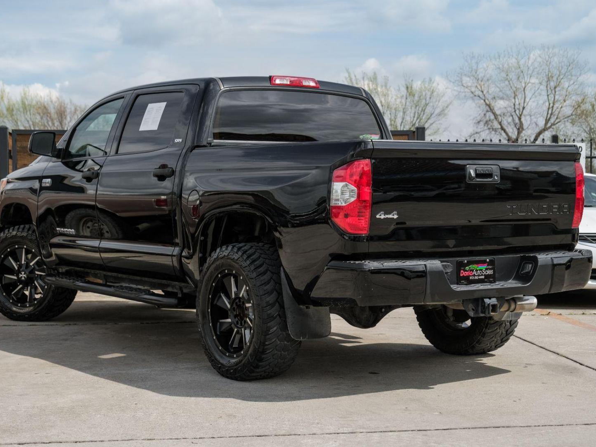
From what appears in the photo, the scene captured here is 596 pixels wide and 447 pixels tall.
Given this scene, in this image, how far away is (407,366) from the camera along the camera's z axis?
583cm

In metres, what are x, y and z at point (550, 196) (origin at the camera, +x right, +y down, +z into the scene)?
(1.59, -0.17, 5.18)

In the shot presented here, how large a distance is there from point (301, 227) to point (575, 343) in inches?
124

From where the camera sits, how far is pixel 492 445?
3.94 metres

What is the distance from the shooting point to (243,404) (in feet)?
15.3

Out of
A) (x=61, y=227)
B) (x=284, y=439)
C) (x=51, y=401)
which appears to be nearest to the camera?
(x=284, y=439)

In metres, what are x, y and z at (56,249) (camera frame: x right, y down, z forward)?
(-2.09, 0.22, 7.05)

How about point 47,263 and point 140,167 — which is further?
point 47,263

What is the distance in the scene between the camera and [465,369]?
5729 millimetres

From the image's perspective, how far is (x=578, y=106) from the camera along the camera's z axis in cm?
4594

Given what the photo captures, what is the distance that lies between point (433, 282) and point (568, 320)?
12.5 ft

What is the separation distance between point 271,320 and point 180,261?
3.59ft

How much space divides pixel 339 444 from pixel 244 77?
307cm

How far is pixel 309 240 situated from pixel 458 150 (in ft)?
3.31

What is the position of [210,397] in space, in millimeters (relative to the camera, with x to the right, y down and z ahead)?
(-517, 1028, 4842)

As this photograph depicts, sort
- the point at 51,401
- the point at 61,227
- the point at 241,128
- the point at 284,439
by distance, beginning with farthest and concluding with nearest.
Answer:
the point at 61,227 > the point at 241,128 > the point at 51,401 > the point at 284,439

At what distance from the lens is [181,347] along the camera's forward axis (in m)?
6.50

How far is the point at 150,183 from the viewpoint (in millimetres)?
5827

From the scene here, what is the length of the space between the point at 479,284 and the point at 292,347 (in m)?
1.20

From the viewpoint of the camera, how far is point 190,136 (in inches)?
226

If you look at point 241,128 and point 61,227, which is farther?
point 61,227

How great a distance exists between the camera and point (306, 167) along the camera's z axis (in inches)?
186

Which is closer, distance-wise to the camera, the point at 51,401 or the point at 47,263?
the point at 51,401
